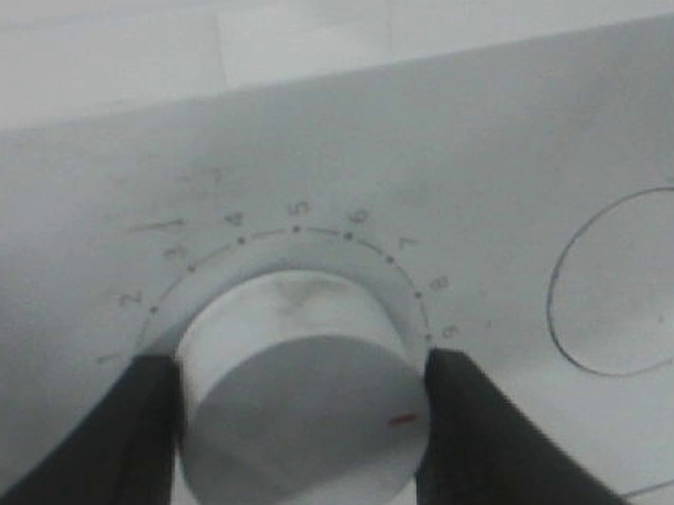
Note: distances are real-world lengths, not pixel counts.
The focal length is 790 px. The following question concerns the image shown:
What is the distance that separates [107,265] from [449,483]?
54mm

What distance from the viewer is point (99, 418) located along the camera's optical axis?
3.64 inches

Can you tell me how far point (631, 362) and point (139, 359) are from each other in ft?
0.28

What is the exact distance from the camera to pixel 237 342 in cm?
10.7

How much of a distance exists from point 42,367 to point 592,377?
9.1 centimetres

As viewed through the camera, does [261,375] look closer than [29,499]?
No

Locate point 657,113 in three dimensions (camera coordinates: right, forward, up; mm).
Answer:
(49, 125, 21)

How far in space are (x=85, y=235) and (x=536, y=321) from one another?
7.4 cm

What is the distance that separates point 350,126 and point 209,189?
2.2cm

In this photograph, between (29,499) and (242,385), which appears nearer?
(29,499)

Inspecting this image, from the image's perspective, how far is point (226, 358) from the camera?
10.6 cm

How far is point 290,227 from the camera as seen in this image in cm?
11.4

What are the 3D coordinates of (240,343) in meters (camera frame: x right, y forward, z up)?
(-0.013, 0.107, -0.012)

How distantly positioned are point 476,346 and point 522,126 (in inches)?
1.47

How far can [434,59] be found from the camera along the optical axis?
11.3 cm

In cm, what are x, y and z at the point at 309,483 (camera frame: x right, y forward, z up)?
(-0.4, 11.3, -3.2)

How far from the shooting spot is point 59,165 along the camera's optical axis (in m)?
0.10

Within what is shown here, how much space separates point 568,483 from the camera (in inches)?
3.51

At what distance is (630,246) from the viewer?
0.438 feet

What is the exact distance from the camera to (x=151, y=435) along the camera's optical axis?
95 mm
